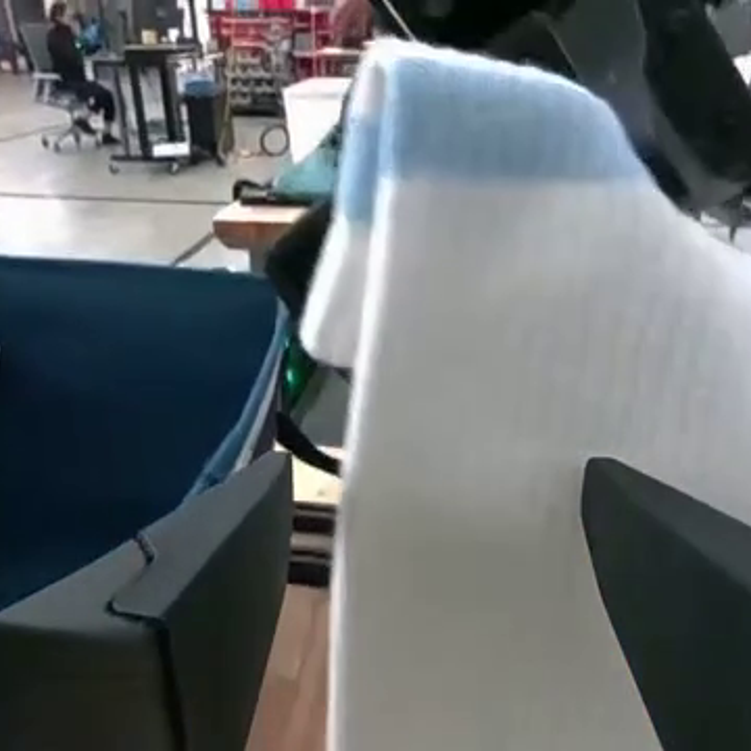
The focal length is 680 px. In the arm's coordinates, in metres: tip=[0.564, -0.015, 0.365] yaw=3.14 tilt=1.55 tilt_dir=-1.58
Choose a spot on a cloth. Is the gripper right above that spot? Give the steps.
Cloth: pixel (558, 332)
Going straight down, the gripper lands at: (442, 499)
Gap right in the image ≈ 0.018 m
Gap up in the image ≈ 0.008 m
Image right, in the arm's axes = (cos(yaw), sin(yaw)) = (cos(3.14), sin(3.14)) = (-1.000, 0.002)
Image up, in the arm's axes = (-sin(yaw), cos(yaw)) = (-0.002, -1.000)
Move = gap right × image right + gap up × image up = 0.018 × (-1.000, 0.002) + 0.008 × (-0.002, -1.000) = (-0.018, -0.008) m
New position = tip + move = (0.564, -0.015) + (-0.018, -0.008) = (0.546, -0.023) m
Distance to move = √((-0.018)² + (-0.008)²) = 0.01970 m
Lined up (within 0.02 m)? 0.01970 < 0.02, so yes
